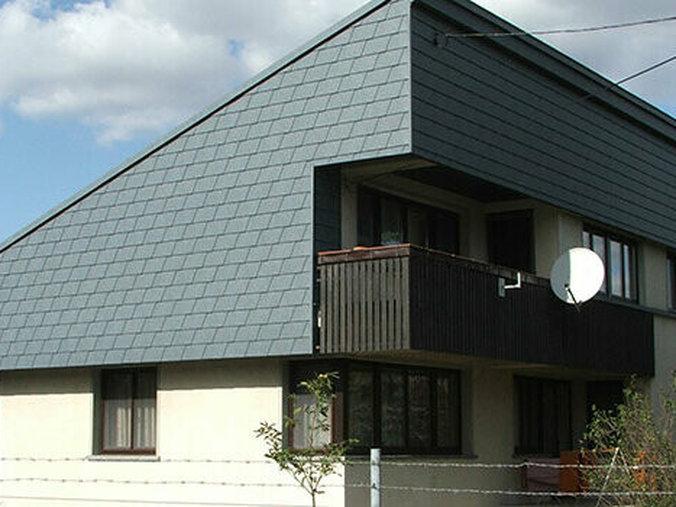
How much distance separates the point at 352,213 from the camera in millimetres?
19607

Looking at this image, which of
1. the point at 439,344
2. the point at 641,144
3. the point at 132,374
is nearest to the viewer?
the point at 439,344

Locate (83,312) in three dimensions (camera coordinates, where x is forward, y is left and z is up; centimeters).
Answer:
(2108, 433, -100)

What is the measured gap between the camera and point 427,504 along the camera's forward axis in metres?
19.7

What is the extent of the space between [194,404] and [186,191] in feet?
11.4

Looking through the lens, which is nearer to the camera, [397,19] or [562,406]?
[397,19]

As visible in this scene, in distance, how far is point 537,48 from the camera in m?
21.4

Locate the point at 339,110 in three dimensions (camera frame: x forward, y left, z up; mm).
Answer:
(18617, -21, 2128)

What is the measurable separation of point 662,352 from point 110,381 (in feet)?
37.5

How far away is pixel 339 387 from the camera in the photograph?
61.6ft

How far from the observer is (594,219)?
22.9m

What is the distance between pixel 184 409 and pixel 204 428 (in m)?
0.55

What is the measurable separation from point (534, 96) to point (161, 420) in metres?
8.37

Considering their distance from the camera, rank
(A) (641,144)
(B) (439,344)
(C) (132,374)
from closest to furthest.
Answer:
(B) (439,344), (C) (132,374), (A) (641,144)

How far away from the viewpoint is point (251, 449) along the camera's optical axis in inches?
767

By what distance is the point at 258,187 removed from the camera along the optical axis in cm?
1925

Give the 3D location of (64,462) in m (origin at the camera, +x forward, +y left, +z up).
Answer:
(21.63, 4.77, -3.65)

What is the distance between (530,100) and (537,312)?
11.8 feet

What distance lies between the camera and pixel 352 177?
19.5 meters

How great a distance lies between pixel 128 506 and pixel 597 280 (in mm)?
8593

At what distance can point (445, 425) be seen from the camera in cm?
2103
